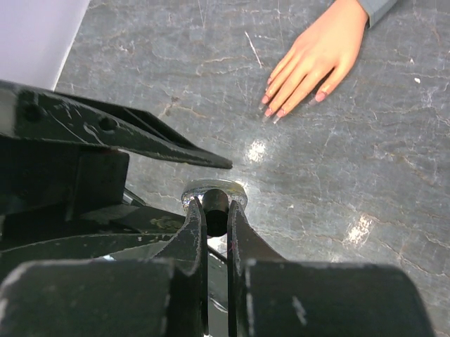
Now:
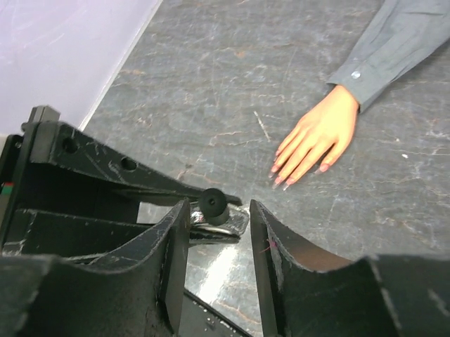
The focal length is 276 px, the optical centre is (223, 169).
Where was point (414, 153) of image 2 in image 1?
[429, 76]
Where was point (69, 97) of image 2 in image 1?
[44, 24]
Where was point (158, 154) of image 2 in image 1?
[143, 86]
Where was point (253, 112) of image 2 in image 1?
[244, 33]
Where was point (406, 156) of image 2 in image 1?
[418, 80]
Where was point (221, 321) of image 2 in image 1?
[210, 253]
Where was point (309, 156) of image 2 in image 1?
[304, 83]
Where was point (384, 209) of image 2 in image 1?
[385, 143]
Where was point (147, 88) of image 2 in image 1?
[126, 9]
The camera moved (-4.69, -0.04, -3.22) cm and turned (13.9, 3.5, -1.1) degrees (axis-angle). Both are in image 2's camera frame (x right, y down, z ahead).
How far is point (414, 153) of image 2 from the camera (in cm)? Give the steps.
Same point in image 1: (429, 76)
Lens distortion: small
Corrected for the turn = (429, 76) rotated by (-13.9, -3.5, 1.1) degrees = (396, 152)
Shift in x = 396 - 414 = -18 px
Pixels from centre = 396 - 223 = 173 px
Depth = (focal length * move right - pixels from centre * move ahead) / shift = (276 * (-4.69) - 173 * (-3.22)) / (-18) = (-1294.44 - (-557.06)) / (-18) = -737.38 / (-18) = 41.0 cm
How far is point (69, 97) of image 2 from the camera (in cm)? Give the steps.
Same point in image 1: (44, 24)
Lens distortion: small
Corrected for the turn = (44, 24) rotated by (-13.9, -3.5, 1.1) degrees = (39, 94)
Shift in x = 39 - 69 = -30 px
Pixels from centre = 39 - 223 = -184 px
Depth = (focal length * move right - pixels from centre * move ahead) / shift = (276 * (-4.69) - (-184) * (-3.22)) / (-30) = (-1294.44 - 592.48) / (-30) = -1886.92 / (-30) = 62.9 cm
